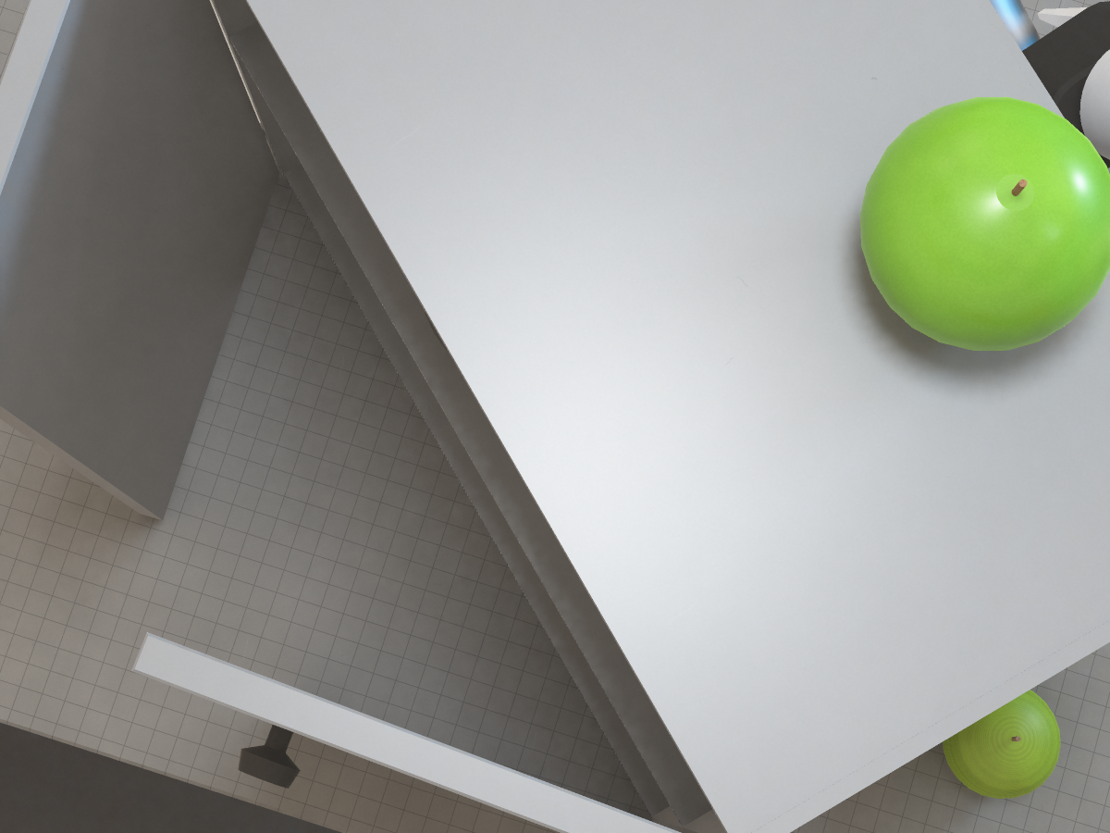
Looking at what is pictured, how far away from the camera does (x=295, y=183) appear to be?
1184 mm

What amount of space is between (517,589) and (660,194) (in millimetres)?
465

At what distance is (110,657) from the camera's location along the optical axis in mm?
1142

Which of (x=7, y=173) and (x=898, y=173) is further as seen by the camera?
(x=7, y=173)

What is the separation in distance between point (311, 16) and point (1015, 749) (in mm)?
576

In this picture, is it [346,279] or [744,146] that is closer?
[744,146]

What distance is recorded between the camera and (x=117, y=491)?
1.041m

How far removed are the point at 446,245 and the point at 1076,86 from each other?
375mm

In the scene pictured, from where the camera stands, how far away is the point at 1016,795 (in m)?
1.099

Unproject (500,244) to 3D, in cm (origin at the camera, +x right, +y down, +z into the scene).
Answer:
(-1.9, -6.0, 72.2)

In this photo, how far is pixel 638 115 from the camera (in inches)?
28.76

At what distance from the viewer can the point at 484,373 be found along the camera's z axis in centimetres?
71.4

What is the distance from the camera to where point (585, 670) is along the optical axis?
3.736ft

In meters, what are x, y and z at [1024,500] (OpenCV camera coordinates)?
(0.162, 0.029, 0.709)

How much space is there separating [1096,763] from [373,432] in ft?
1.454

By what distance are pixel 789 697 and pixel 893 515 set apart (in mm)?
72

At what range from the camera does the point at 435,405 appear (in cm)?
116.3

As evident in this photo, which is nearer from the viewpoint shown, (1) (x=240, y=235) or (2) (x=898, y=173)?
(2) (x=898, y=173)

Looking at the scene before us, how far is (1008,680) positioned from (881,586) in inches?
2.08

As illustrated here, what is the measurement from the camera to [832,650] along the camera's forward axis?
699 mm

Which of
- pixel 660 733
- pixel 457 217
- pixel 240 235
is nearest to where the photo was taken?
pixel 457 217

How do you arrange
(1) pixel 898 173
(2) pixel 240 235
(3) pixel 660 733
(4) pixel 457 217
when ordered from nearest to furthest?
(1) pixel 898 173 < (4) pixel 457 217 < (3) pixel 660 733 < (2) pixel 240 235

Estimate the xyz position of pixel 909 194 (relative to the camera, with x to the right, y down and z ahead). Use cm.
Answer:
(11.3, -7.1, 65.8)
